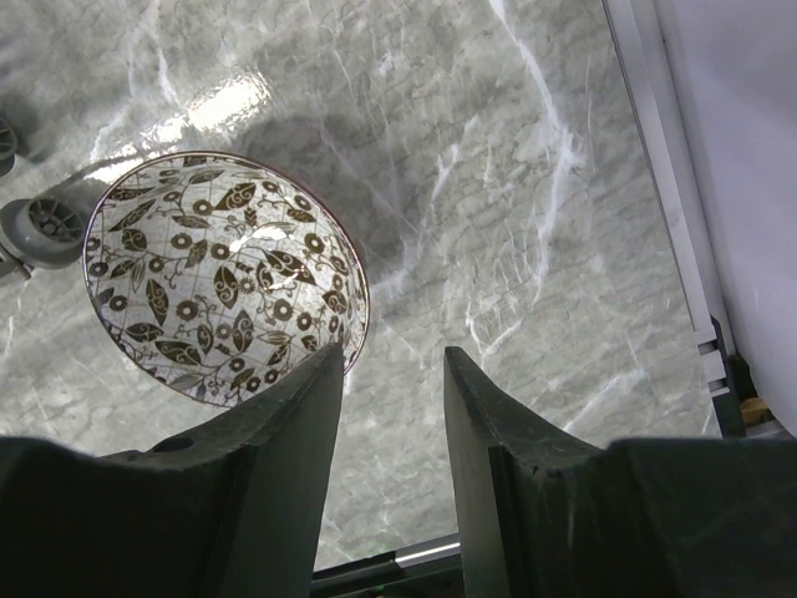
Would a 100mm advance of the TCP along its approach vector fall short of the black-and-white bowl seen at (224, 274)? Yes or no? no
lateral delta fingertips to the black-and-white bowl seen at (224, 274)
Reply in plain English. Roughly 87mm to the left for the black-and-white bowl seen at (224, 274).
